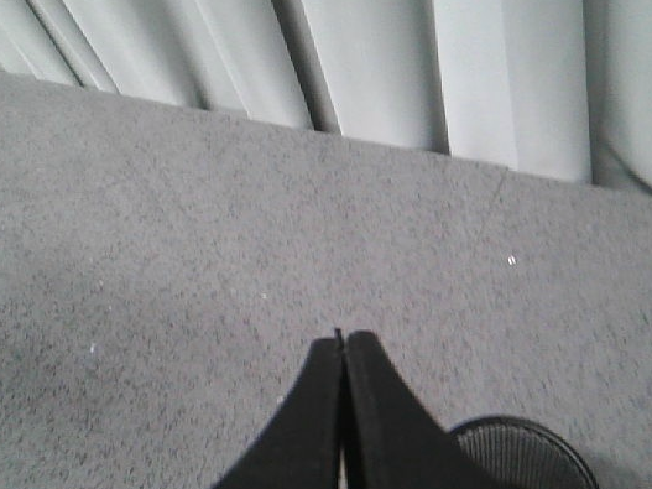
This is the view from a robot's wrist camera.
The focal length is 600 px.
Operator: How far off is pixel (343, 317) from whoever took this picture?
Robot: 49.3cm
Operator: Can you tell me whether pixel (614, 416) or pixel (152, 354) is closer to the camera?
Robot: pixel (614, 416)
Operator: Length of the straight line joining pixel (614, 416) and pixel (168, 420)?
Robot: 31.6cm
